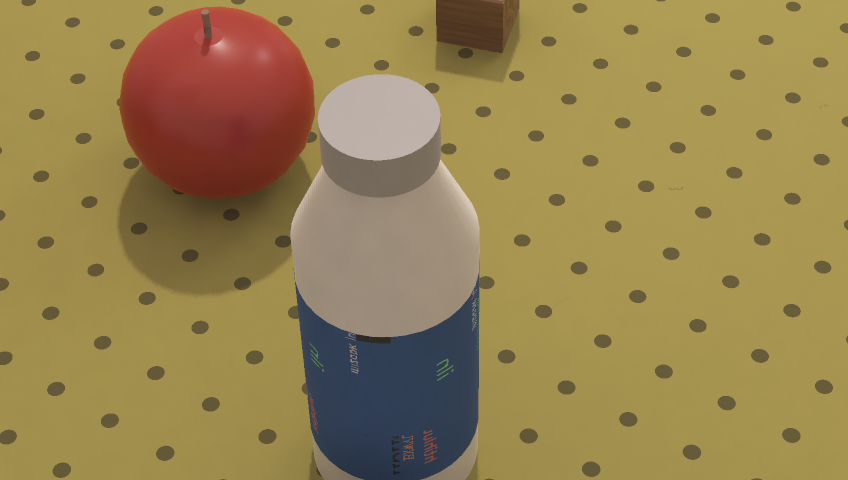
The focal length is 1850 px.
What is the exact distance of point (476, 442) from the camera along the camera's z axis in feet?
1.79

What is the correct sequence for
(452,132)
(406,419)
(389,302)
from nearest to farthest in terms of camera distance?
(389,302) < (406,419) < (452,132)

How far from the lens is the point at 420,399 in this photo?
0.50 metres

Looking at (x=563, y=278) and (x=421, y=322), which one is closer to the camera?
(x=421, y=322)

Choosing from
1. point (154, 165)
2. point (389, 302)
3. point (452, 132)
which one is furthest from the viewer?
point (452, 132)

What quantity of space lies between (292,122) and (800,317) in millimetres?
173

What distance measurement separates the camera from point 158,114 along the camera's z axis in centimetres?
58.3

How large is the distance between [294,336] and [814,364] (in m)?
0.16

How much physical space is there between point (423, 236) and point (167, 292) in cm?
15.8

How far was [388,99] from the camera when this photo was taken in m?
0.46

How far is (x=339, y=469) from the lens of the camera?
1.739ft

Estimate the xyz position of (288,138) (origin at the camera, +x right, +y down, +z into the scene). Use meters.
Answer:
(-0.044, -0.033, 0.594)

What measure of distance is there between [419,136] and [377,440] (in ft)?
0.34

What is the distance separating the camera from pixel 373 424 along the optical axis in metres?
0.51

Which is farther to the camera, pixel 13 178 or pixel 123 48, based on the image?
pixel 123 48

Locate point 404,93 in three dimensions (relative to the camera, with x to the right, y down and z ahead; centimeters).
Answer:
(-0.5, -3.6, 45.6)

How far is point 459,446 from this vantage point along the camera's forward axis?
1.730ft

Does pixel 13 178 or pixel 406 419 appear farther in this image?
pixel 13 178

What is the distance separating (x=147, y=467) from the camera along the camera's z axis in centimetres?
54.9

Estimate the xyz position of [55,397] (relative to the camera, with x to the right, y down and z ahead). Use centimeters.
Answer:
(-11.3, 4.8, 56.7)

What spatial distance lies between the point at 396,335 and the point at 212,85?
0.14 m

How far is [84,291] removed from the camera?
59.5 cm
